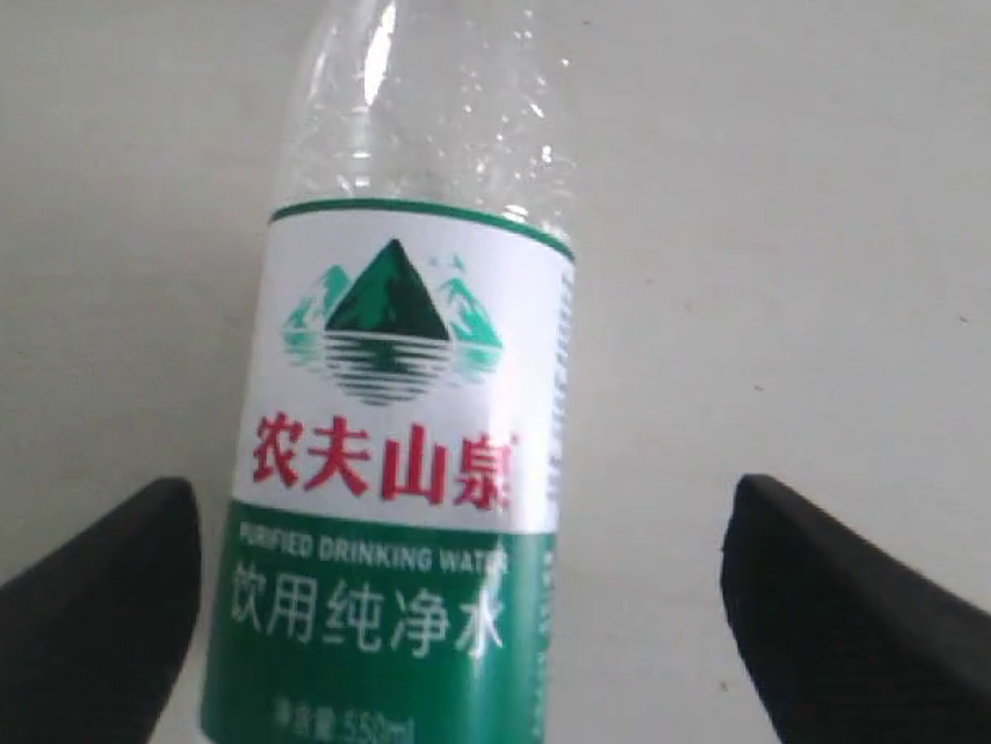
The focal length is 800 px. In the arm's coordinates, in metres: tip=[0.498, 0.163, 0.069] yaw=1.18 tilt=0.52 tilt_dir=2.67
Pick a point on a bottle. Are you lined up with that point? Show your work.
Bottle: pixel (396, 483)
Spot straight below the gripper: (466, 526)
Offset right in the image ≈ -0.012 m
Offset up in the image ≈ 0.007 m
Image right, in the arm's axes = (cos(yaw), sin(yaw)) = (cos(1.18), sin(1.18)) = (0.381, 0.925)
Image up, in the arm's axes = (-sin(yaw), cos(yaw)) = (-0.925, 0.381)
Move = offset right × image right + offset up × image up = -0.012 × (0.381, 0.925) + 0.007 × (-0.925, 0.381) = (-0.011, -0.008) m
Goal = tip + move = (0.498, 0.163) + (-0.011, -0.008) = (0.487, 0.155) m
Length of the move = √((-0.011)² + (-0.008)²) = 0.014 m
Lined up (within 0.02 m)? 0.014 < 0.02, so yes
